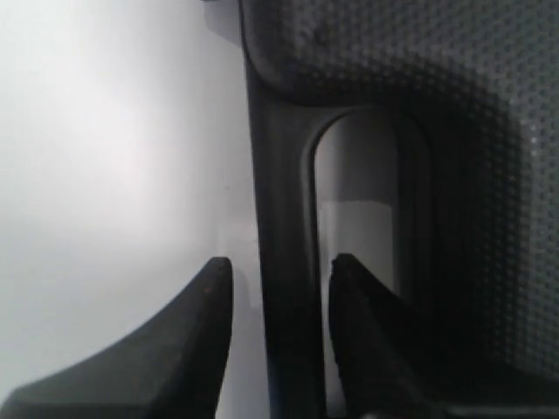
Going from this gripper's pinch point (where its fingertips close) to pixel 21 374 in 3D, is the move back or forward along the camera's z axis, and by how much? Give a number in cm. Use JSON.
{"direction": "forward", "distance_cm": 2.4}

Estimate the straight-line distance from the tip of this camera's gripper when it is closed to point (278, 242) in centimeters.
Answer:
3.2

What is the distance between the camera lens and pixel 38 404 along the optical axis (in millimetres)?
51

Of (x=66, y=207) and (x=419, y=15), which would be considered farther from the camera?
(x=66, y=207)

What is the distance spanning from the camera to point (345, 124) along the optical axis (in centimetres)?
12.5

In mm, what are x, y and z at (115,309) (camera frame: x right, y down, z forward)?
(-52, 38, 139)

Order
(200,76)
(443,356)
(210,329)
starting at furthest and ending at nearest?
(200,76), (210,329), (443,356)

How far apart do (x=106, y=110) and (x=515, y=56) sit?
10.6cm

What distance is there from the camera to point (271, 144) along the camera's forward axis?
0.091m

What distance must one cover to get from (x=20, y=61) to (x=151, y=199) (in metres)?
0.054

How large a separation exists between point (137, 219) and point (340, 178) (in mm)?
63

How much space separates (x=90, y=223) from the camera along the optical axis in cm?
13.3

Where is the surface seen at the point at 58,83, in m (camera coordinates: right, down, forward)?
(-0.064, -0.031, 0.126)

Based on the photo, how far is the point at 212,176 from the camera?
0.427 feet

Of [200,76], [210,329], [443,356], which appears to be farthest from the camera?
[200,76]

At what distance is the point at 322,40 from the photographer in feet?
0.232

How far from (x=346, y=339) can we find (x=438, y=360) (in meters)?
0.040

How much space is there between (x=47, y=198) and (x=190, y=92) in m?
0.055

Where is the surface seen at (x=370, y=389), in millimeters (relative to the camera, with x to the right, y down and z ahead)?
(18, 39, 84)

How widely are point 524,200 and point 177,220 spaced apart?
0.094m

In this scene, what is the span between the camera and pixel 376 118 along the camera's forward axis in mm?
125

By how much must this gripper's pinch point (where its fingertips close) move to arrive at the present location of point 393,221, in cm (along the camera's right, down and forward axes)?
(3.3, -2.2, 1.0)

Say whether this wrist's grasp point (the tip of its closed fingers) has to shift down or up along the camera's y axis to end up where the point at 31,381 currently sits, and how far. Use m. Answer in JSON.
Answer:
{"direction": "down", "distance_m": 0.031}

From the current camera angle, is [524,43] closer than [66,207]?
Yes

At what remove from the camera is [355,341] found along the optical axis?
0.097 m

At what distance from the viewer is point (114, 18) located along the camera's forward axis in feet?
0.402

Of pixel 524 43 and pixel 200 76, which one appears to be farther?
pixel 200 76
